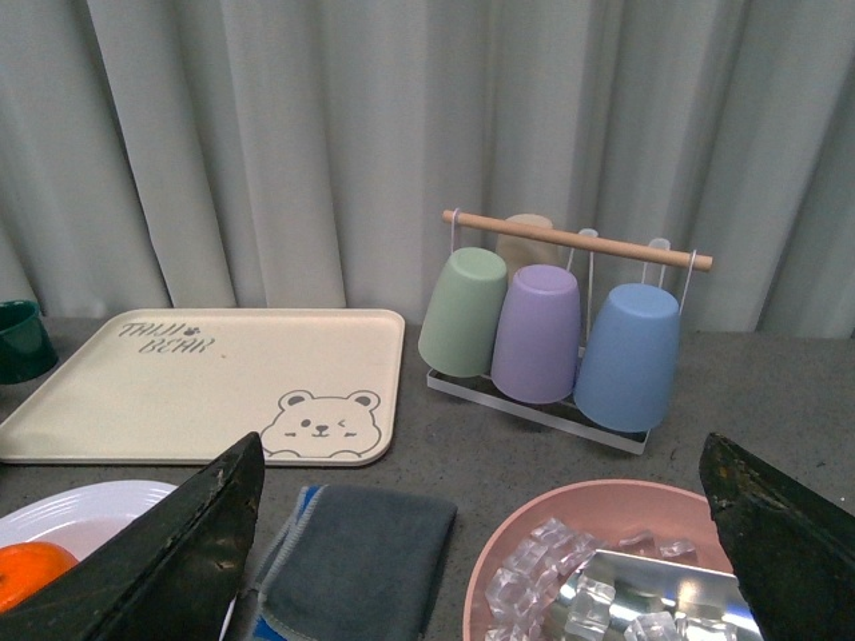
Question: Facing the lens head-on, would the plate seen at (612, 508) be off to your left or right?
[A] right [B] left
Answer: [B]

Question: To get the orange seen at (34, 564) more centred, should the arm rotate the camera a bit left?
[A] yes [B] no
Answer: [A]

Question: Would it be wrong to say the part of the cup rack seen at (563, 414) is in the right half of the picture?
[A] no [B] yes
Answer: [A]

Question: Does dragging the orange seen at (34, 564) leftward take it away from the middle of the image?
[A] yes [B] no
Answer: [A]

